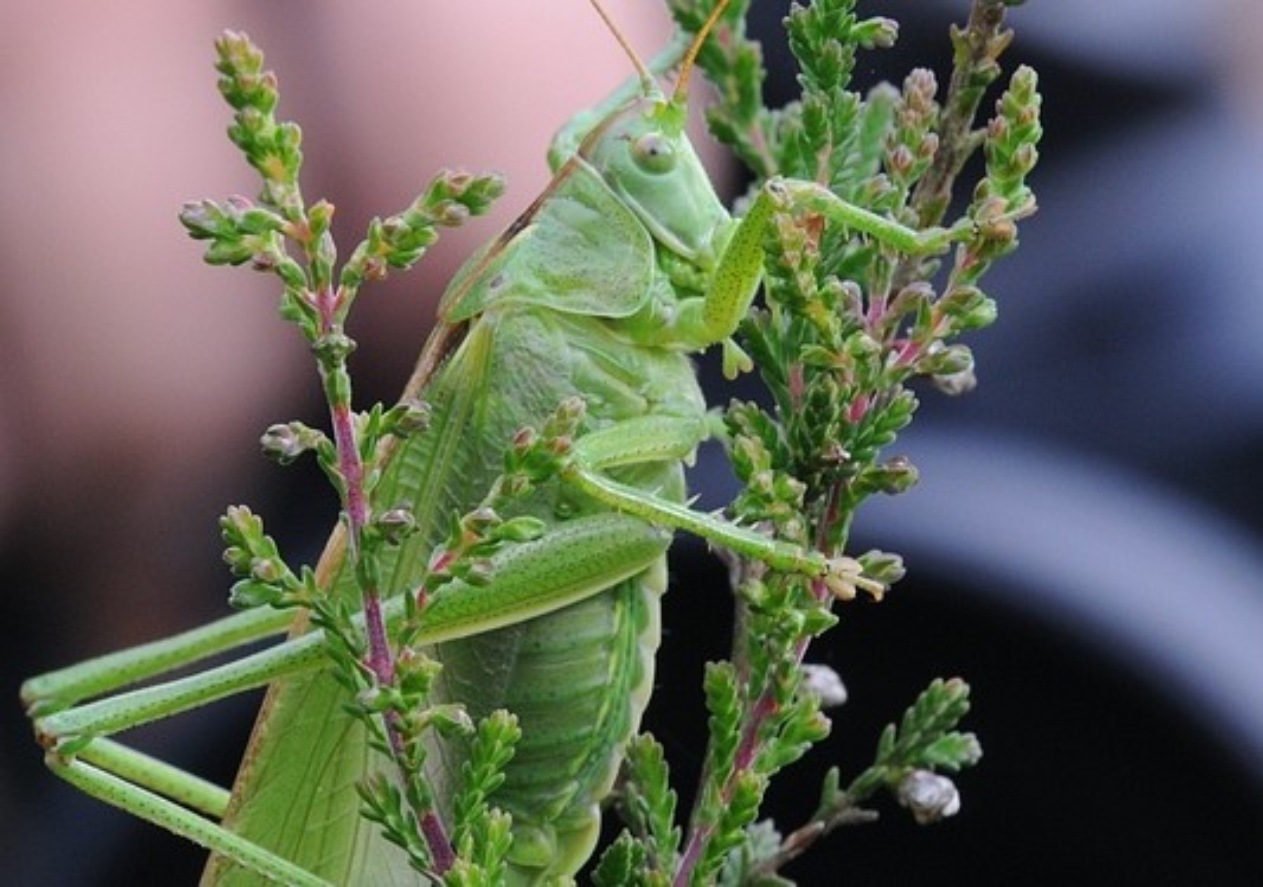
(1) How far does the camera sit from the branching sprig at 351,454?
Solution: 0.098 meters.
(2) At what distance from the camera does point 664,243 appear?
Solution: 0.122 meters.
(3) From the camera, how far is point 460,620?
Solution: 0.117 meters.
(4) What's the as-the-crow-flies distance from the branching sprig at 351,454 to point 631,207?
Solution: 0.029 meters.
